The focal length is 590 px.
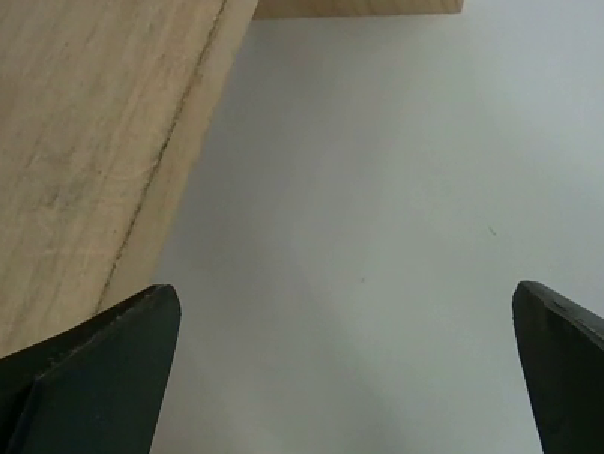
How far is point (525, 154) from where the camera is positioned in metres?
0.359

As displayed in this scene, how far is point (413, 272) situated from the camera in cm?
36.2

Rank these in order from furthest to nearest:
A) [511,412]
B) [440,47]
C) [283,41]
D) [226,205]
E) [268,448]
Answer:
[283,41]
[226,205]
[440,47]
[268,448]
[511,412]

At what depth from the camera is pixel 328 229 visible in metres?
0.400

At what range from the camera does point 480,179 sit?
36.6 cm

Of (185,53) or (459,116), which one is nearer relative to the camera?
(185,53)

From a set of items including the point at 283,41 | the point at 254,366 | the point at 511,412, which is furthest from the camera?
the point at 283,41

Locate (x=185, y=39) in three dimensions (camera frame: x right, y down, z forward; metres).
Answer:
(-0.039, -0.063, 0.199)

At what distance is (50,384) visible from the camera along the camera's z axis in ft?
0.295

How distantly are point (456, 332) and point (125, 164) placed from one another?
0.223 m

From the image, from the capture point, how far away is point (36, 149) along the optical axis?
20.9 centimetres

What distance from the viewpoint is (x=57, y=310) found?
0.175 m

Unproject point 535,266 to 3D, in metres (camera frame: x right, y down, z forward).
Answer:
(0.135, 0.023, 0.331)

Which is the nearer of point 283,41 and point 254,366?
point 254,366

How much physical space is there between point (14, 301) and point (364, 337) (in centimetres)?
22.1

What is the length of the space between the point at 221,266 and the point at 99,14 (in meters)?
0.229

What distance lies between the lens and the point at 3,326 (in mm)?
182

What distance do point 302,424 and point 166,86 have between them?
23.6cm

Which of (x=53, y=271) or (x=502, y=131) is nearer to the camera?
(x=53, y=271)

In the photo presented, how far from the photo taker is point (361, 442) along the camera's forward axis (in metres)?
0.337

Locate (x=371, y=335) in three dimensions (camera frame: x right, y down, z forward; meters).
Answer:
(0.043, 0.067, 0.358)

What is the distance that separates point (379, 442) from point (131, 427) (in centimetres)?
24.0

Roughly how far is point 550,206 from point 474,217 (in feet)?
0.149
